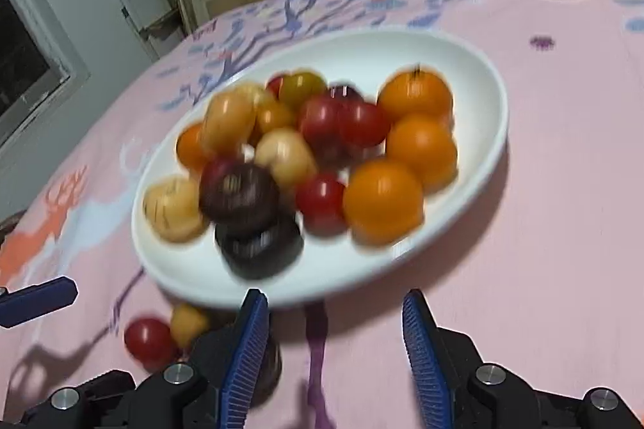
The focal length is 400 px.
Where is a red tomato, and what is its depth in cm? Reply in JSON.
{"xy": [318, 199], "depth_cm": 19.8}
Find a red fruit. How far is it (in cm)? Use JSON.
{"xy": [147, 337], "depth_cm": 17.7}
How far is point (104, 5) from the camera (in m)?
1.197
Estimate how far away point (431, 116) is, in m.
0.217
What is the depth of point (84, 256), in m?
0.282
